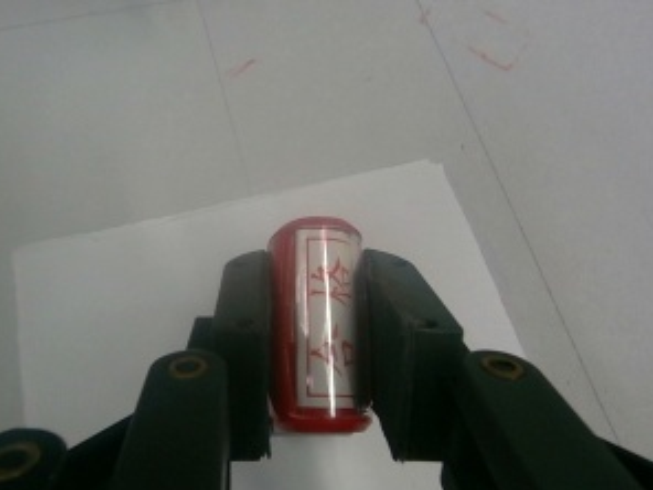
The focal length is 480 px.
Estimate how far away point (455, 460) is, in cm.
7.3
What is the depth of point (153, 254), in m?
0.16
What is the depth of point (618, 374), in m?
0.16
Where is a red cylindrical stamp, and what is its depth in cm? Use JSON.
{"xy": [314, 248], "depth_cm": 10.2}
